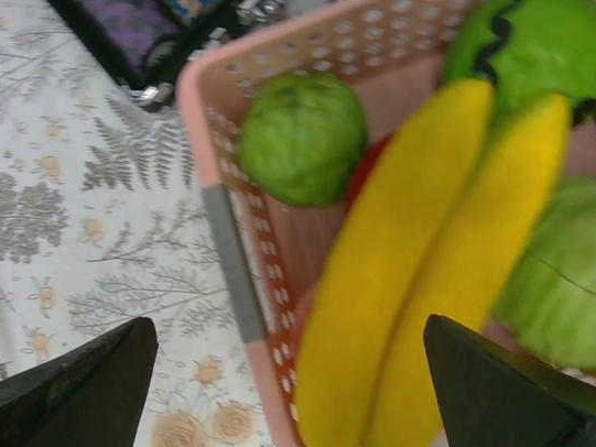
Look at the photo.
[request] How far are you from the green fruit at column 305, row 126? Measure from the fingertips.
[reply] About 0.123 metres.
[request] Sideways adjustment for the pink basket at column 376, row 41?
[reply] 0.046 metres to the right.
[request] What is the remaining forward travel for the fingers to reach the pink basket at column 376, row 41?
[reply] About 0.178 metres.
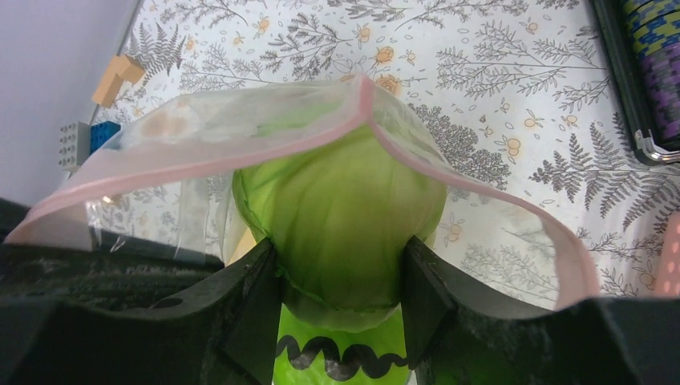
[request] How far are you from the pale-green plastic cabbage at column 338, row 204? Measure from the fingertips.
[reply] About 0.038 metres.
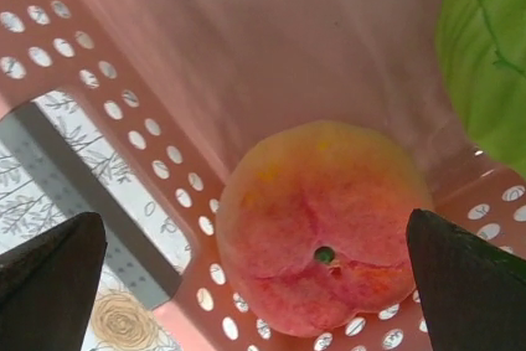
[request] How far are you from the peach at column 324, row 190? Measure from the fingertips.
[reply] About 0.032 metres.
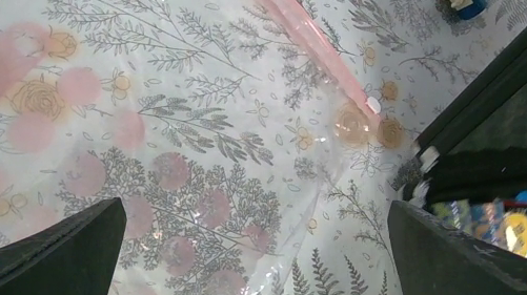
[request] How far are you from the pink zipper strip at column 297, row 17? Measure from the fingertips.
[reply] About 0.262 metres.
